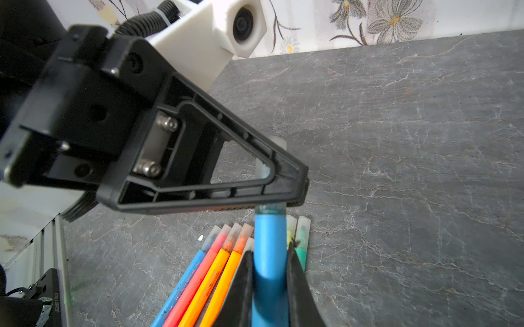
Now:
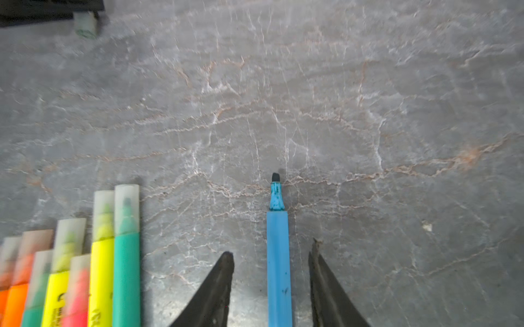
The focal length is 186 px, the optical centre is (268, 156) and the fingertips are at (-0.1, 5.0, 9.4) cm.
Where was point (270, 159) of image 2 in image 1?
[421, 238]
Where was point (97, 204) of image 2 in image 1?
[287, 222]
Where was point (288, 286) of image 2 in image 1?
out of view
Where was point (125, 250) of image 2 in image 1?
[300, 259]
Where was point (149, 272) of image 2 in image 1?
[308, 284]
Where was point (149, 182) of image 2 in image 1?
[316, 222]
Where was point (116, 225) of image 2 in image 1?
[296, 240]
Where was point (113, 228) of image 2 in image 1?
[294, 241]
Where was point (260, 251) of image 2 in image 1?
[407, 313]
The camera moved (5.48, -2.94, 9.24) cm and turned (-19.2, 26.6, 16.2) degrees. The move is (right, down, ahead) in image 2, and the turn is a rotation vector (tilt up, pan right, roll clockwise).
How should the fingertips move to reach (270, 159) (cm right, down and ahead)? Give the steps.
In image 1: (421, 238)
Lens distortion: small
Without the rotation = (421, 238) rotated by (19.2, -26.6, -16.2) degrees = (311, 138)
Shift in x = 311 − 270 = 41 px
Pixels from centre = 311 − 268 = 43 px
Depth = (focal length × move right − pixels from centre × move ahead) / shift = (186 × 5.48 − 43 × 9.24) / 41 = (1019.28 − 397.32) / 41 = 621.96 / 41 = 15.2 cm
Right of the camera = (x − centre x) × depth / focal length = (270 − 268) × 15.2 / 186 = 0.2 cm
Down from the camera = (y − centre y) × depth / focal length = (159 − 156) × 15.2 / 186 = 0.2 cm
From the fingertips = (right, down, depth) − fingertips = (0.2, 0.2, 15.2) − (-0.1, 5.0, 9.4) = (0.3, -4.8, 5.8) cm
Between the fingers? no
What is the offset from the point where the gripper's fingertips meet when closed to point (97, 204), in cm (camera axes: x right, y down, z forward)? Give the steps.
In image 1: (287, 222)
Lens distortion: small
Without the rotation = (287, 222) rotated by (19.2, -26.6, -16.2) degrees = (208, 163)
Shift in x = 208 − 97 = 111 px
Pixels from centre = 208 − 268 = -60 px
Depth = (focal length × move right − pixels from centre × move ahead) / shift = (186 × 5.48 − (-60) × 9.24) / 111 = (1019.28 − (-554.4)) / 111 = 1573.68 / 111 = 14.2 cm
Right of the camera ≈ -13.2 cm
Down from the camera ≈ 3.4 cm
From the fingertips = (right, down, depth) − fingertips = (-13.2, 3.4, 14.2) − (-0.1, 5.0, 9.4) = (-13.1, -1.6, 4.8) cm
Between the fingers? no
